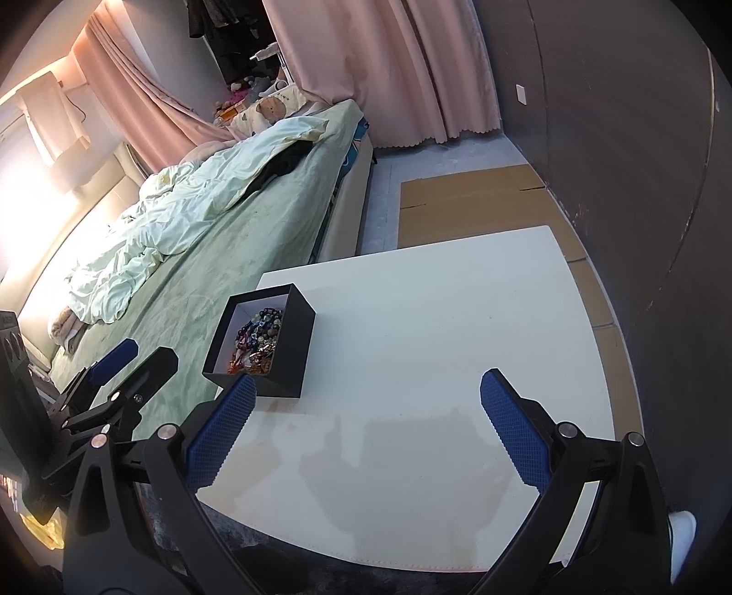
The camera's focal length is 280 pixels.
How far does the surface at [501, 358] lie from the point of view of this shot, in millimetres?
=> Roughly 239 millimetres.
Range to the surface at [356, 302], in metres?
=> 0.349 metres from the camera.
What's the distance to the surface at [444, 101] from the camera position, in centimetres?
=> Depth: 126.4 centimetres.
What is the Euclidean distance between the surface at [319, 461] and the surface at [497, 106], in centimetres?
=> Just about 180.4 centimetres.
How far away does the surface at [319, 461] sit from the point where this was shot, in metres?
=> That's 0.236 metres.
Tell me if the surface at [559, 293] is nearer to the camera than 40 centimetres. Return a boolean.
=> True
